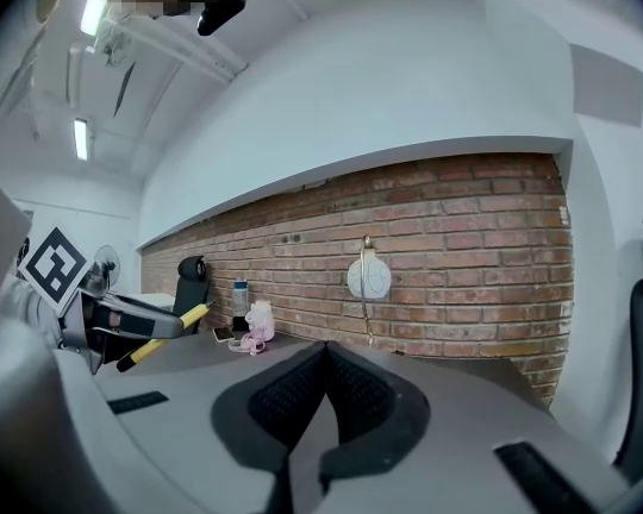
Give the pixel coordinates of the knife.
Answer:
(148, 350)

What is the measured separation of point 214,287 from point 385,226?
3.716 ft

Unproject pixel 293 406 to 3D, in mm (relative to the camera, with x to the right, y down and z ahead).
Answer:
(-15, 75, 75)

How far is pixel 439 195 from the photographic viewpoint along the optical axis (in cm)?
50.9

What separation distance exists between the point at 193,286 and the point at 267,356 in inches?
33.27

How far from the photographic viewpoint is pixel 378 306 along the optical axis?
60.0cm

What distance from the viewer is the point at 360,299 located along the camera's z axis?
2.077ft

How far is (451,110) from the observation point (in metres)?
0.368

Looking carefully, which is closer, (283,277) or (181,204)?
(283,277)

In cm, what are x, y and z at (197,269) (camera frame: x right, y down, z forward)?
(-79.6, 8.2, 102.9)

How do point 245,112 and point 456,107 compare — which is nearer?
point 456,107

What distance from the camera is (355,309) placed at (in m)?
0.640

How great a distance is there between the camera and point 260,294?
0.893m

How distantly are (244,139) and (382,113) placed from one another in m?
0.728

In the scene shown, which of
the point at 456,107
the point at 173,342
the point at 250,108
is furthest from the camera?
the point at 250,108

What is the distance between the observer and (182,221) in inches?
46.23

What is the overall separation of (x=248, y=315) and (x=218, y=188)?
722mm

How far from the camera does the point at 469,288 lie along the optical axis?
45.4 cm
